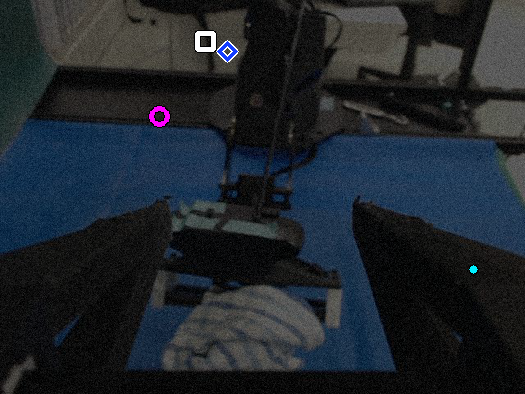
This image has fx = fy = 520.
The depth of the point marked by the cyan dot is 10 centimeters.
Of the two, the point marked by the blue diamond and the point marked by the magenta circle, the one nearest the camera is the point marked by the magenta circle.
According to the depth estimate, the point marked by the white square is 148 centimeters from the camera.
